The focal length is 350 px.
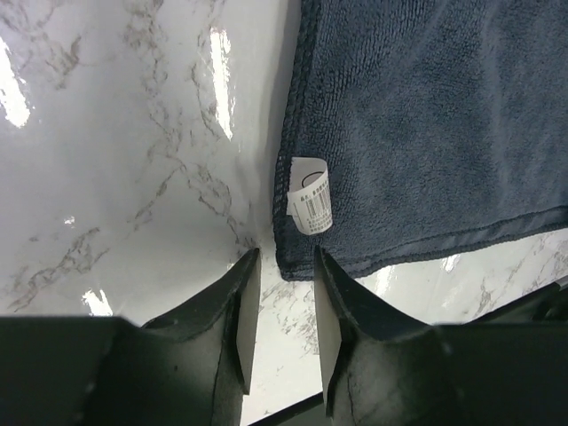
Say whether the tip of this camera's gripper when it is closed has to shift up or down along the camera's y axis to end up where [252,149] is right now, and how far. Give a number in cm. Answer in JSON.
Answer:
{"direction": "up", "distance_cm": 4.2}

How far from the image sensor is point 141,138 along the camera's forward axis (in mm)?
108

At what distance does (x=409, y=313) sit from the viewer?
0.788 ft

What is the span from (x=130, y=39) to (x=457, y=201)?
17.4cm

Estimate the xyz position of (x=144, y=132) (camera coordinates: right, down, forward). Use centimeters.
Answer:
(-4.5, -2.5, 10.7)

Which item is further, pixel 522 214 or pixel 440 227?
pixel 522 214

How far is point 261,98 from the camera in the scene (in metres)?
0.119

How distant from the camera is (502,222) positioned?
22.7 centimetres

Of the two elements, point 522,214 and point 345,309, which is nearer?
point 345,309

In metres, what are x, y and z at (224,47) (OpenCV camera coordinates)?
(-0.020, -0.051, 0.105)

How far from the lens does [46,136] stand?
96 millimetres

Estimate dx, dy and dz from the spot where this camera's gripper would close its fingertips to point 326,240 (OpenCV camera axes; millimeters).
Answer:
(19, -6, 12)

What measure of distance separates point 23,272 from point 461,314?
0.953 feet

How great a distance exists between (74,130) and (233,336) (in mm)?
74

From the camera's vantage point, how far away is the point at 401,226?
181mm

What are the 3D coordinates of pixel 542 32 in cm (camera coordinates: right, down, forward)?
(11.8, -8.5, 16.1)

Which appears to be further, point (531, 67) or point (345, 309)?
point (531, 67)

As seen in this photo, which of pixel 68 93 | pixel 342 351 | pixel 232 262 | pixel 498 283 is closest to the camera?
pixel 342 351

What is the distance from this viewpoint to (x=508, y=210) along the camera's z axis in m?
0.224

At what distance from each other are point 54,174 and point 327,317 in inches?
3.52

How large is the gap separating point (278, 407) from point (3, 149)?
207 mm

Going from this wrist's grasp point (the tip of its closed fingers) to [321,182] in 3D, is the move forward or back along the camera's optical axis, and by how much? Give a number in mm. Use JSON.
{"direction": "back", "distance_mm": 23}

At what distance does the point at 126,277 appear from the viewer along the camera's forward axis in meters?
0.129

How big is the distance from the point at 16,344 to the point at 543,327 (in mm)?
51

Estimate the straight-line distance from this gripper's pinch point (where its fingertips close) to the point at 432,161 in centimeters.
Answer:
8.6

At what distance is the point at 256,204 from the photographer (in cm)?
13.9

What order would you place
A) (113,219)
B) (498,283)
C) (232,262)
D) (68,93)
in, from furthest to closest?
(498,283), (232,262), (113,219), (68,93)
